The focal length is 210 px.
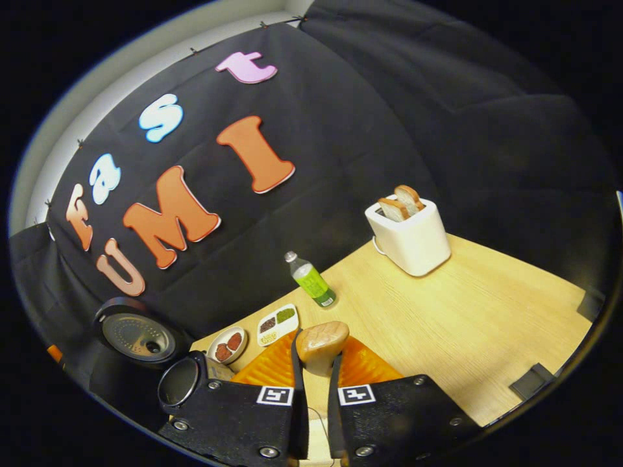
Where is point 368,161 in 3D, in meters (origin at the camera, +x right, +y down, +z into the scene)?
(0.202, -0.293, 0.685)

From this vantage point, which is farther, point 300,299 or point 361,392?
point 300,299

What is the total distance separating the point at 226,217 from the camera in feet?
2.183

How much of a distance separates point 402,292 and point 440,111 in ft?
2.075

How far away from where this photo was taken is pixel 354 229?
0.751 meters

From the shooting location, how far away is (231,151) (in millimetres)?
609

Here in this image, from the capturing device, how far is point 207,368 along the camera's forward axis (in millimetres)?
311

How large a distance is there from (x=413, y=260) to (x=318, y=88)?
714mm

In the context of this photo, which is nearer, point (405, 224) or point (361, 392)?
point (361, 392)

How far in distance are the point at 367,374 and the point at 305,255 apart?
0.679m

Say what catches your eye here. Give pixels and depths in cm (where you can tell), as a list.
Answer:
- wooden spoon [320,343]: 9.5 cm
- small dishes [228,344]: 56.2 cm
- rice cooker [138,334]
- toaster [410,234]: 37.4 cm
- green bottle [312,281]: 49.3 cm

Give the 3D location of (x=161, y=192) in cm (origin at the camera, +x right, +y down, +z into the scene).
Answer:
(-53.4, -16.6, 58.4)

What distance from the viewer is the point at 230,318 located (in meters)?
0.771

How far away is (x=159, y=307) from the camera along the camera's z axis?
0.708 meters

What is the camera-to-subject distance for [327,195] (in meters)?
0.703

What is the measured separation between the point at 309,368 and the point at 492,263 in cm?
43.0

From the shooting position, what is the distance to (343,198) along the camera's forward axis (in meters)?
0.715

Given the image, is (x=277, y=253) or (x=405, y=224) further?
(x=277, y=253)
